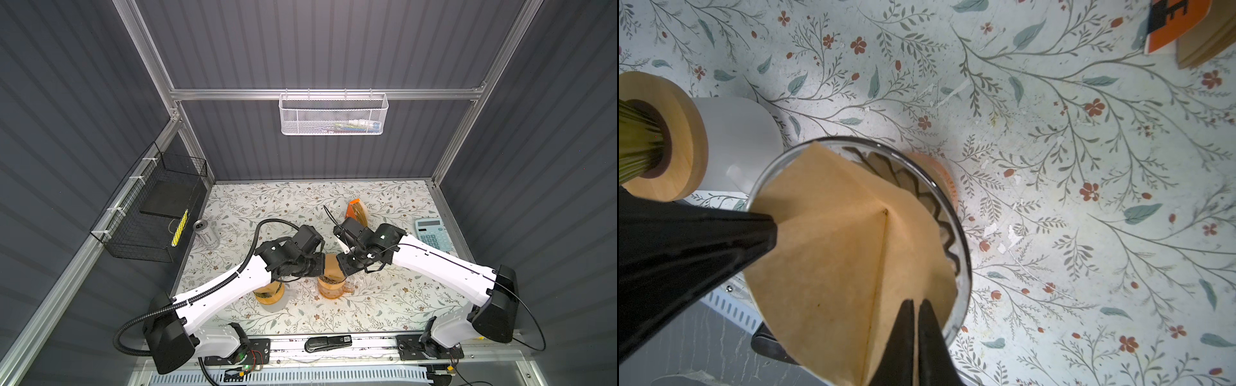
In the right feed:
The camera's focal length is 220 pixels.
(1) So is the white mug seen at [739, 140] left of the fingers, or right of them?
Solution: Pretty sure it's left.
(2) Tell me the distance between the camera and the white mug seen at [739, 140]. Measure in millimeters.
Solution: The camera is 208 millimeters from the white mug seen at [739, 140].
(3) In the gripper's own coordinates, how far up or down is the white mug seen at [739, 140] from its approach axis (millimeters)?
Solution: I'd say 32 millimeters up.
